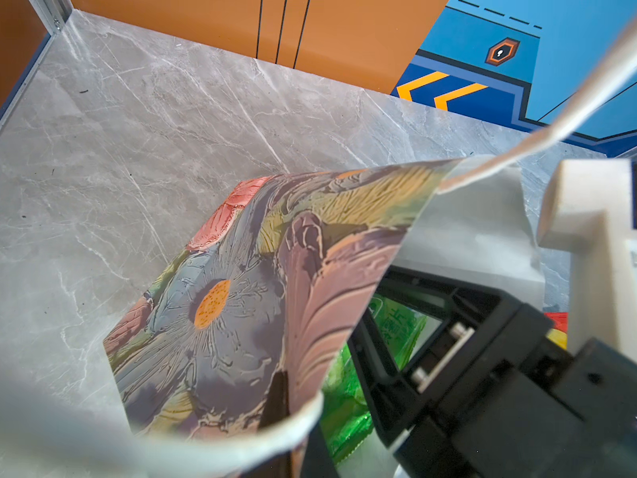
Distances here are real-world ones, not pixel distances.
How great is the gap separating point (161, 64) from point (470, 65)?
544 mm

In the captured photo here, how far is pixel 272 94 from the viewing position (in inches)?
18.16

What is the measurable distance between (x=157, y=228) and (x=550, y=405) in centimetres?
37.8

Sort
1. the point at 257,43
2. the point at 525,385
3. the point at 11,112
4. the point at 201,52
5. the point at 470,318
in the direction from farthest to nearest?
1. the point at 257,43
2. the point at 201,52
3. the point at 11,112
4. the point at 470,318
5. the point at 525,385

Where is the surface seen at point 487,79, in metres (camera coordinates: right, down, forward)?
(0.314, -0.283, 0.537)

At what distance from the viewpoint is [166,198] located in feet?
1.143

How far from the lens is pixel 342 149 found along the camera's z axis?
46.3cm

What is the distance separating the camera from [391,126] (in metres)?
0.514

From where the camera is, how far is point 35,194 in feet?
0.985

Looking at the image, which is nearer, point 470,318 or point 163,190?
point 470,318

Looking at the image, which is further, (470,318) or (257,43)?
(257,43)

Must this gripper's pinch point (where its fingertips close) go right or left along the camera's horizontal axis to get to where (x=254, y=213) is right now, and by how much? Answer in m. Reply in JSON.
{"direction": "left", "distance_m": 0.032}

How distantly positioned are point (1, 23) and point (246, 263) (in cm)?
54.1

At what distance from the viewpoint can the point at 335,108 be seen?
0.490m

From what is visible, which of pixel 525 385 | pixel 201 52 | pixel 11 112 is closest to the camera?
pixel 525 385

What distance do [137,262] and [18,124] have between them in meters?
0.251

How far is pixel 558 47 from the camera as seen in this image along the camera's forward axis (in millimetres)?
490

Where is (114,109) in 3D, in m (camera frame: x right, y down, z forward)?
(-0.306, -0.181, 0.366)

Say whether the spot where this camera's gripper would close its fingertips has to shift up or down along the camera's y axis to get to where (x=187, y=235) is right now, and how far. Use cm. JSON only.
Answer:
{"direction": "up", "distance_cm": 5.4}

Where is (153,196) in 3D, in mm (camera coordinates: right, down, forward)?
(-227, -54, 344)

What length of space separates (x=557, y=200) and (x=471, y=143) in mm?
483

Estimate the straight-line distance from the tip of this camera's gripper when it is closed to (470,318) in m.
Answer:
0.074

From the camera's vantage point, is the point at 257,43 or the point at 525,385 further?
the point at 257,43

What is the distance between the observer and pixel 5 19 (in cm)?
33.6

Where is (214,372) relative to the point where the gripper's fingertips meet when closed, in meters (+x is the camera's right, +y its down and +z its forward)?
(-0.042, 0.013, 0.033)

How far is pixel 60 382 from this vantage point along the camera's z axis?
0.256 meters

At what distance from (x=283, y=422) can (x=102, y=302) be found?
12.88 inches
